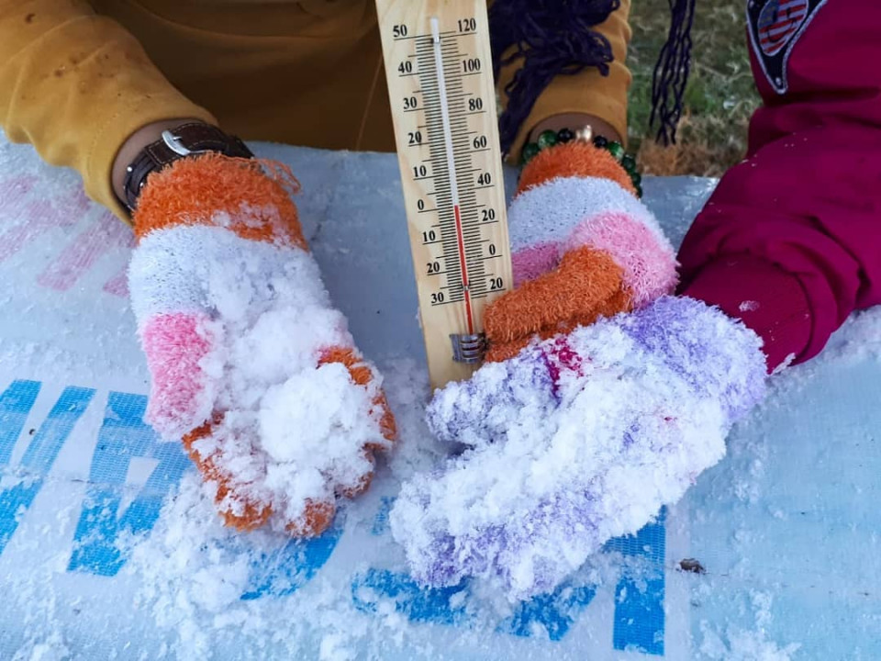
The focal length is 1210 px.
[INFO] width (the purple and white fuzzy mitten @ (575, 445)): 9.0 centimetres.
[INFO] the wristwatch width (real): 1.6 centimetres.
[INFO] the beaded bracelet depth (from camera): 67.7 centimetres.
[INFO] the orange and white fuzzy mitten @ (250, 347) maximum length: 18.2 centimetres.
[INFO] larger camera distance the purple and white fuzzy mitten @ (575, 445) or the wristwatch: The wristwatch.
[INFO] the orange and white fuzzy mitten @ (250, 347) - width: 9.2 centimetres.
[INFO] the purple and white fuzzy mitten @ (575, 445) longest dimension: 17.6 centimetres.
